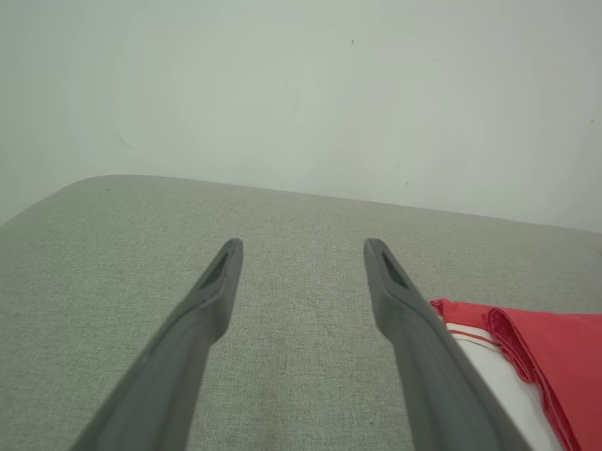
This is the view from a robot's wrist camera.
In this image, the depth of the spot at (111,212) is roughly 35.8 centimetres.
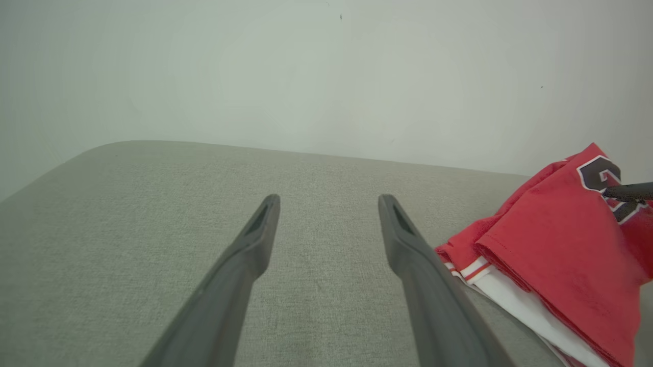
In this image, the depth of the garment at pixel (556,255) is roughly 22.4 centimetres.
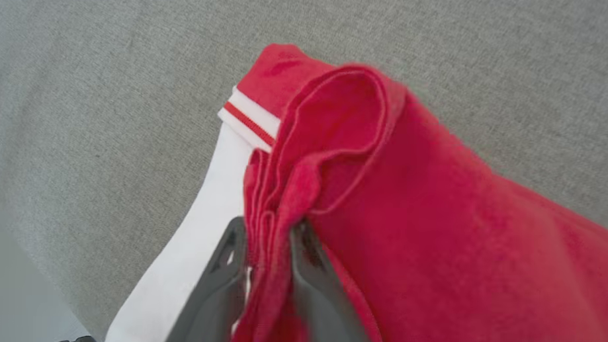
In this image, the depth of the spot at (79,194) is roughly 17.9 centimetres.
